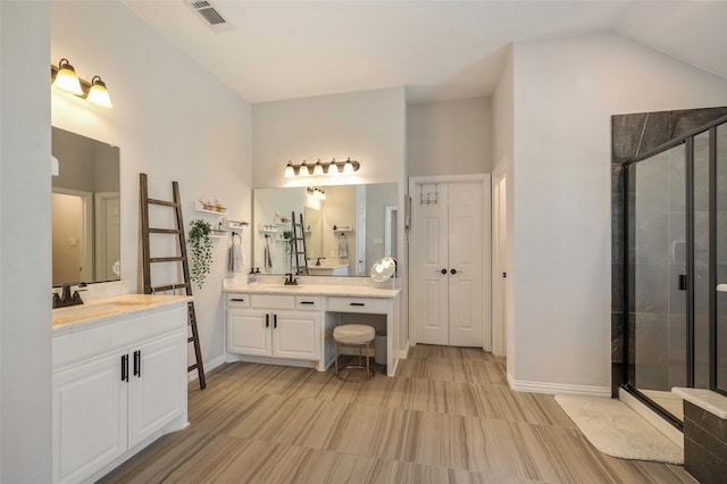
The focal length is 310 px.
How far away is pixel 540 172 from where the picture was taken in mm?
2770

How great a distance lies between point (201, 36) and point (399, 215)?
96.8 inches

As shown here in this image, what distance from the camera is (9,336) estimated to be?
3.43 feet

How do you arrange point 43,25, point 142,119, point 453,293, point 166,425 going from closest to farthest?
point 43,25
point 166,425
point 142,119
point 453,293

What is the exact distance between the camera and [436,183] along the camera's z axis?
13.3ft

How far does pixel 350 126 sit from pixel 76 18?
236cm

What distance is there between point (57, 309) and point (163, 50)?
2.23 meters

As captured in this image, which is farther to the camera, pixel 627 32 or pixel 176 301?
pixel 627 32

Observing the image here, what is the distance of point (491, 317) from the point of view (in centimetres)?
385

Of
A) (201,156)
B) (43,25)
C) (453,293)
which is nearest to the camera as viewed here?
(43,25)

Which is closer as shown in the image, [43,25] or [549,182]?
[43,25]

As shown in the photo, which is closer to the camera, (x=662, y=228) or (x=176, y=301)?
(x=176, y=301)

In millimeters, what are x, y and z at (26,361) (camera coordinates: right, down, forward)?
(-1185, 421, 1099)

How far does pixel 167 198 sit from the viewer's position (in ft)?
9.01

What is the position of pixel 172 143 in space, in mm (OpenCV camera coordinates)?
(-1702, -874, 2777)

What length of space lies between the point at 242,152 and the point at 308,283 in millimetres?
1770

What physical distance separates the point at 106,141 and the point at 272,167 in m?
1.83

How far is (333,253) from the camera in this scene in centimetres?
370

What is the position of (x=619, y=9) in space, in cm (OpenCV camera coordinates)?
(196, -178, 239)

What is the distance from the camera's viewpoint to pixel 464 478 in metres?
1.73

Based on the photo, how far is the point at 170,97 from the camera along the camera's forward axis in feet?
9.11

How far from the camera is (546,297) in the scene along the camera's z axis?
2.75m

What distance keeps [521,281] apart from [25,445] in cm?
313
